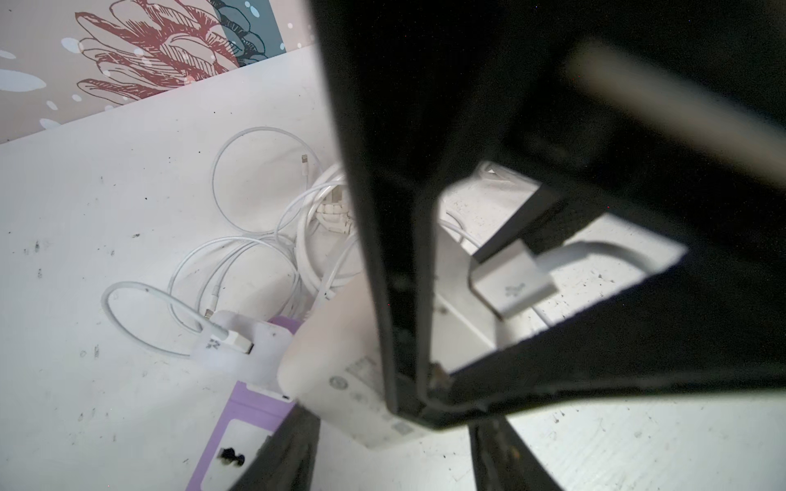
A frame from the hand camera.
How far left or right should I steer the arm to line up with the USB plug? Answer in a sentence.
The horizontal offset in the image from the tool tip to the USB plug is 2.7 cm to the right.
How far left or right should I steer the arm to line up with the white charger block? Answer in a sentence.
The horizontal offset in the image from the tool tip to the white charger block is 1.2 cm to the left.
